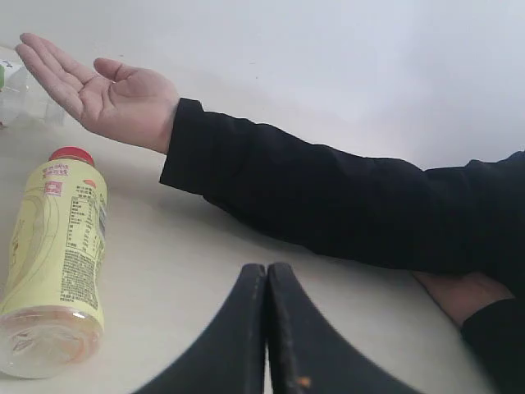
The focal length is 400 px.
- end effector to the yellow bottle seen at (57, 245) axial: 137 millimetres.
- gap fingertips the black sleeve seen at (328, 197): 274 millimetres.
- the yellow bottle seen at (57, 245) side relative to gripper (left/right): Left.
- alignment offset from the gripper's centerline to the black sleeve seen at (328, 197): Right by 65 millimetres, down by 76 millimetres.
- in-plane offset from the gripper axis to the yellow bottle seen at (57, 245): Left by 134 millimetres, down by 60 millimetres.
